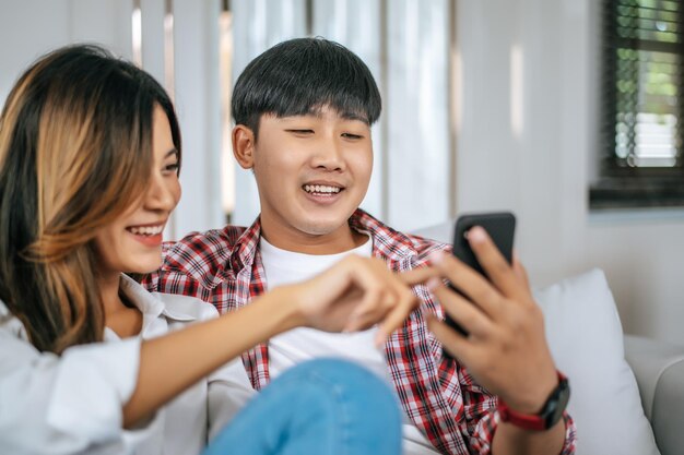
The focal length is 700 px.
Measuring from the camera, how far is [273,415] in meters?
0.69

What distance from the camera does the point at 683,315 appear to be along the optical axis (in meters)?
2.72

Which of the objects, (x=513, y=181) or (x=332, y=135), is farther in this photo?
(x=513, y=181)

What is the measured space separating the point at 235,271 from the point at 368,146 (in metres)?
0.35

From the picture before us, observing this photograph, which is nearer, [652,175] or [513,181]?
[513,181]

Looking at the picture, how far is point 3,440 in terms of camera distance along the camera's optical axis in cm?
69

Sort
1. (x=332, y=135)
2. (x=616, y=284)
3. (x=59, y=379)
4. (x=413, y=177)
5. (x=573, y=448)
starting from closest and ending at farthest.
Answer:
1. (x=59, y=379)
2. (x=573, y=448)
3. (x=332, y=135)
4. (x=413, y=177)
5. (x=616, y=284)

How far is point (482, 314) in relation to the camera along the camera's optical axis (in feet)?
2.51

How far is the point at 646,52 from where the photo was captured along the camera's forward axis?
9.03 ft

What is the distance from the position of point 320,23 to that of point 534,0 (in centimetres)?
81

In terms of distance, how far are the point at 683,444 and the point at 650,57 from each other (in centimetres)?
191

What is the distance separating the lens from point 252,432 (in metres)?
0.68

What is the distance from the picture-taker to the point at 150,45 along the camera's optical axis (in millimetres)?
1738

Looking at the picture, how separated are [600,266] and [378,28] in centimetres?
120

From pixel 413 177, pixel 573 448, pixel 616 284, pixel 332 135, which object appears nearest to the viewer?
pixel 573 448

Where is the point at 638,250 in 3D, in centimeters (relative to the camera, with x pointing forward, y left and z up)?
(263, -111, -9)

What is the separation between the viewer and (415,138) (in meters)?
2.13

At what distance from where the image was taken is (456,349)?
78 centimetres

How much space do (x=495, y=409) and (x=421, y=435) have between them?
0.17m

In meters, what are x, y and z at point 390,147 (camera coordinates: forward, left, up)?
(2.10, -0.15, 0.24)

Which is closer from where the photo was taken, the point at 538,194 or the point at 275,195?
the point at 275,195

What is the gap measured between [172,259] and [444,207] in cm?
110

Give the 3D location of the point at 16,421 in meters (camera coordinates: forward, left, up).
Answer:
(0.69, 0.32, -0.19)
